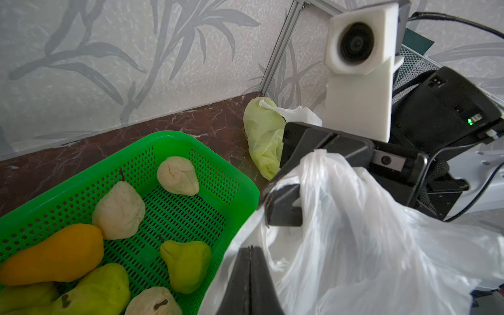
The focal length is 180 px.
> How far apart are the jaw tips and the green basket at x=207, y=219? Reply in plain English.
Around 31.0 cm to the green basket at x=207, y=219.
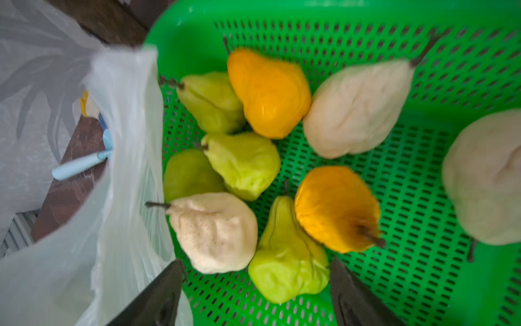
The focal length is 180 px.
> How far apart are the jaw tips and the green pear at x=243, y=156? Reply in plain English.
Around 9.3 cm to the green pear at x=243, y=156.
